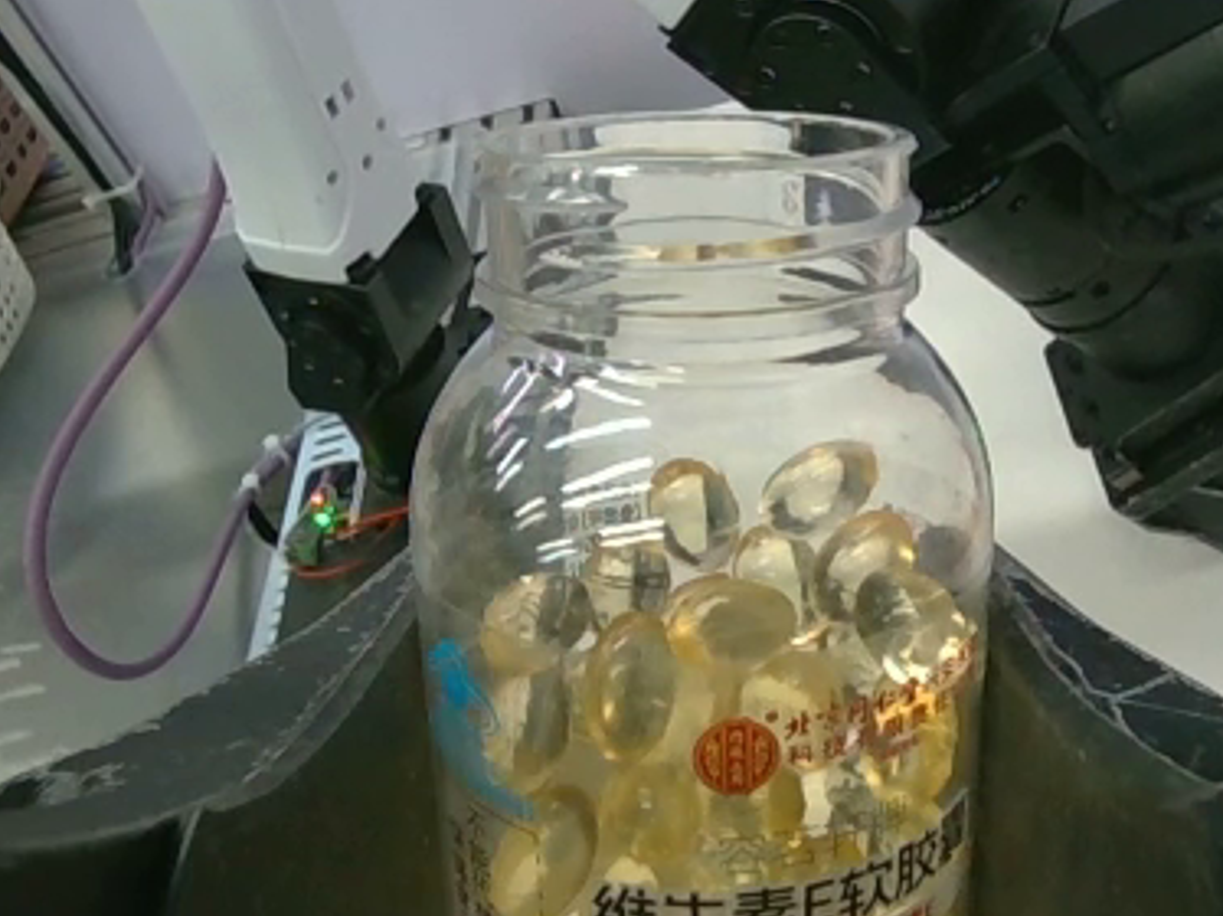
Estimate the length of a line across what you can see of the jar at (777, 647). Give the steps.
Physical size ≈ 4.5 cm
Edge pixels: (426, 647), (982, 647)
Apparent size = 982 - 426 = 556 px
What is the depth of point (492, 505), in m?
0.097
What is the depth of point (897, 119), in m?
0.331
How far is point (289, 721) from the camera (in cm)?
8.8
